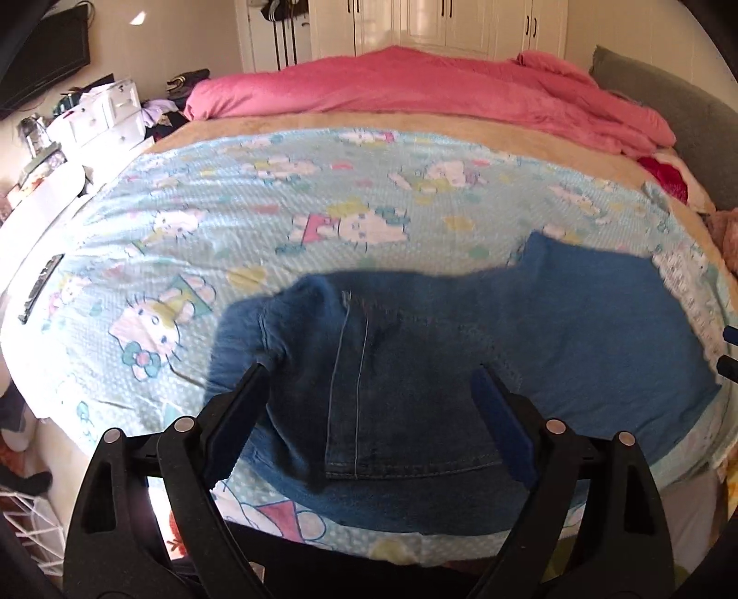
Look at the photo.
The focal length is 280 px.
Input: From this vantage point, how far off is the spot at pixel 526,120?
a: 36.6 centimeters
b: 103.1 centimeters
c: 21.8 centimeters
d: 61.4 centimeters
Output: d
Input: What distance separates the crumpled pink duvet located at 415,87 from the cartoon-cat bed sheet located at 193,221?
a: 111.9 centimeters
b: 61.6 centimeters
c: 203.1 centimeters
Output: b
Input: Is the camera more than 100 centimeters away from the crumpled pink duvet located at 415,87?
a: Yes
b: No
Output: b
Input: Between the cartoon-cat bed sheet located at 193,221 and the spot at pixel 373,479, what's closest to the camera?
a: the spot at pixel 373,479
b: the cartoon-cat bed sheet located at 193,221
Output: a
Input: What's the distance between the spot at pixel 472,311 and the spot at pixel 439,58?
a: 72.7 centimeters
b: 114.0 centimeters
Output: b
Input: depth from camera for the spot at pixel 472,311
a: 52.4 centimeters
b: 11.9 centimeters
c: 32.0 centimeters
d: 19.5 centimeters
Output: d
